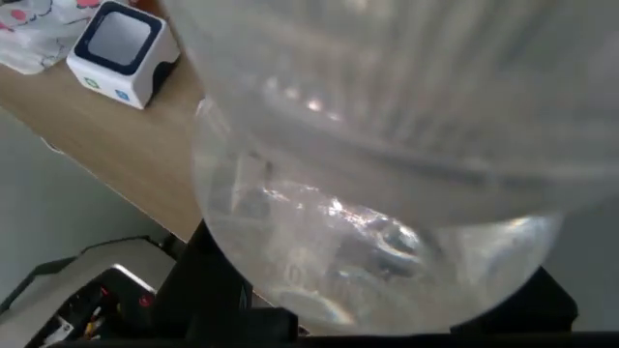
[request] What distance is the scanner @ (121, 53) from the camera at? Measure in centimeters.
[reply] 40.2 centimeters
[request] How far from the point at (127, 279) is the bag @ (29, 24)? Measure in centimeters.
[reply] 68.0 centimeters
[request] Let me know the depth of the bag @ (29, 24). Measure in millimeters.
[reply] 403 millimeters
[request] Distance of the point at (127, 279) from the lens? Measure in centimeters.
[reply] 85.8 centimeters
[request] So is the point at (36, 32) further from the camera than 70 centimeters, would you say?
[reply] no
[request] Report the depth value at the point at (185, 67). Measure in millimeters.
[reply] 477 millimeters
